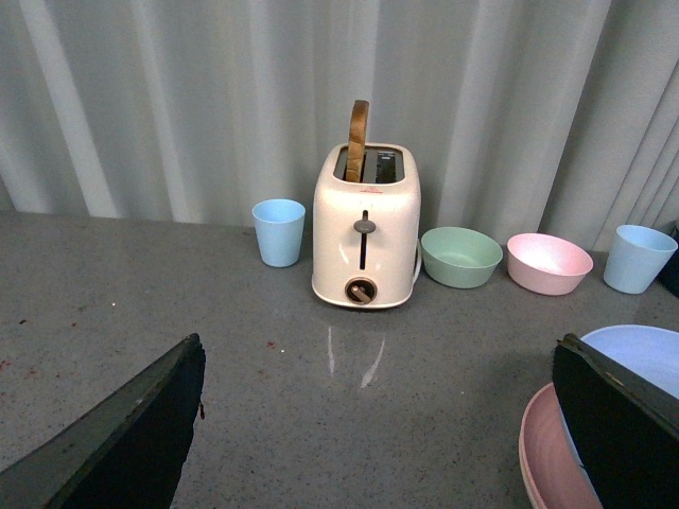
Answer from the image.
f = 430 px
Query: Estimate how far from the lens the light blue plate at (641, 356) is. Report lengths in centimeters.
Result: 41.2 cm
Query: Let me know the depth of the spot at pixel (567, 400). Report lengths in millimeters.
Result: 94 mm
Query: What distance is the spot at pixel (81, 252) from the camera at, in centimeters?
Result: 67.4 cm
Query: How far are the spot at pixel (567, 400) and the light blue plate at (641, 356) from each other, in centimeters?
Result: 40.7 cm
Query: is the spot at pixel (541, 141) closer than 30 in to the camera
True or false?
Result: true
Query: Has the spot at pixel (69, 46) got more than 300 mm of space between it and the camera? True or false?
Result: true
